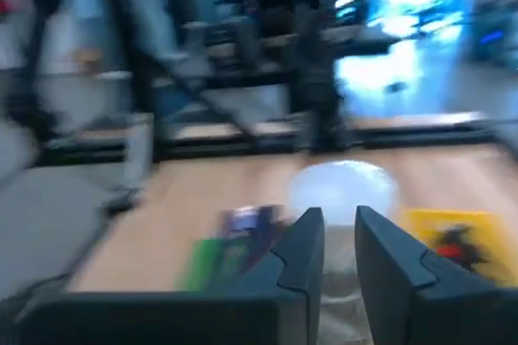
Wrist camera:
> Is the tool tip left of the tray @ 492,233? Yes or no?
yes
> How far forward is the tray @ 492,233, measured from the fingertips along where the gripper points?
26.6 centimeters
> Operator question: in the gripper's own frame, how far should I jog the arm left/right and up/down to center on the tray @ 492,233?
right 21.9 centimeters and down 17.4 centimeters
